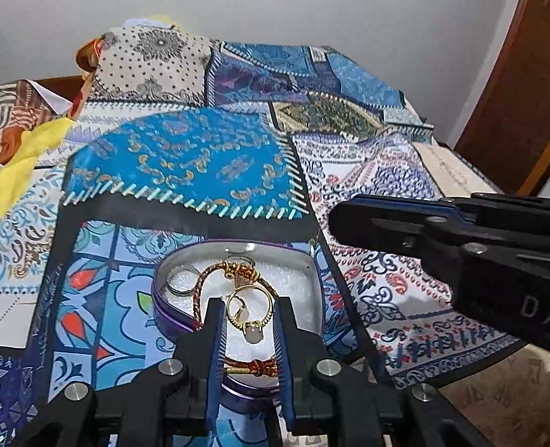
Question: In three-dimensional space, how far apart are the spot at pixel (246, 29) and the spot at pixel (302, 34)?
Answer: 28 cm

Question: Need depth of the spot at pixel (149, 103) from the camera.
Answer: 48 cm

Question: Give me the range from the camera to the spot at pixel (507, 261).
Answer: 6 cm

